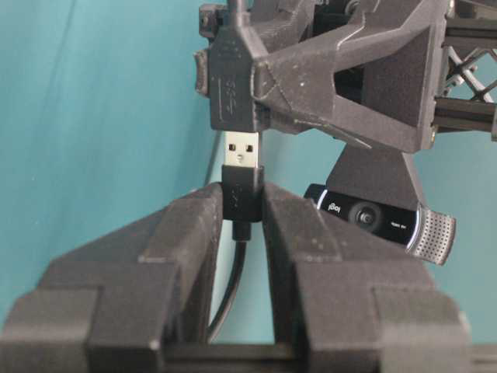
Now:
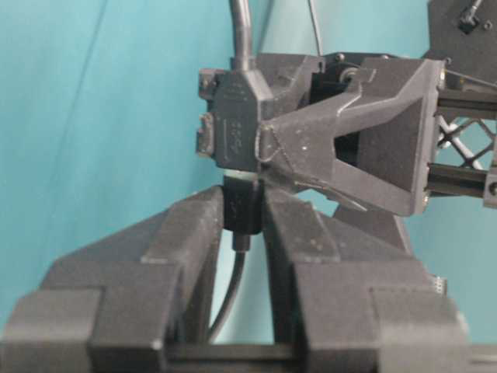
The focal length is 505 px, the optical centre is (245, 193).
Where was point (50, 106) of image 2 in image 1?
[27, 47]
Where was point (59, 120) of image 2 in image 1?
[37, 63]
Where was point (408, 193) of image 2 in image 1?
[414, 128]
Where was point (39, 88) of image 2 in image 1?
[14, 28]
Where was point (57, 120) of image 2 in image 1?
[35, 63]
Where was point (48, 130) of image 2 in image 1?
[26, 74]
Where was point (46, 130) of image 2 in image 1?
[24, 73]
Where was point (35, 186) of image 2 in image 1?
[16, 133]
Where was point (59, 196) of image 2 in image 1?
[42, 145]
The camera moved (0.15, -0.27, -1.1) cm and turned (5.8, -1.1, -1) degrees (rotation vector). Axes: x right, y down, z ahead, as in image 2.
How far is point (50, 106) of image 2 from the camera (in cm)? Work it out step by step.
Same point in image 1: (27, 47)
Lens distortion: small
Corrected for the turn = (27, 47) rotated by (-5.8, 1.1, 1) degrees = (45, 98)
Parallax in y = 98 - 106 = -8 px, too small to triangulate
Depth by eye ≈ 30.6 cm
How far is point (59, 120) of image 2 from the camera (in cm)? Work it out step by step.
Same point in image 1: (37, 63)
Lens distortion: small
Corrected for the turn = (37, 63) rotated by (-5.8, 1.1, 1) degrees = (54, 114)
Parallax in y = 114 - 120 = -6 px, too small to triangulate
Depth by eye ≈ 31.8 cm
